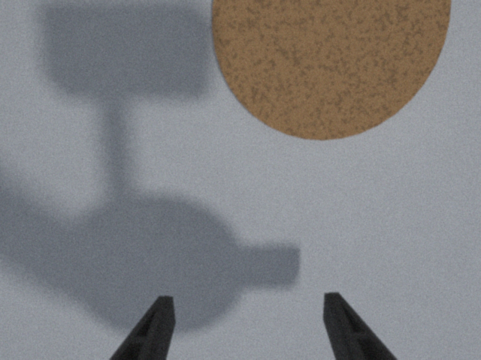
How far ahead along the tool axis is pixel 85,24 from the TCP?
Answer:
Pixel 85,24: 1.6 in.
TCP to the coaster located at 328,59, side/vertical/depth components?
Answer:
To get to the coaster: 1.3 in to the right, 3.9 in up and 1.4 in forward.
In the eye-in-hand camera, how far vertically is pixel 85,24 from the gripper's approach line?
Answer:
Looks like 4.4 in up.
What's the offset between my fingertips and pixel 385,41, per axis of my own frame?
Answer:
Should be 2.2 in to the right, 4.1 in up and 1.4 in forward.
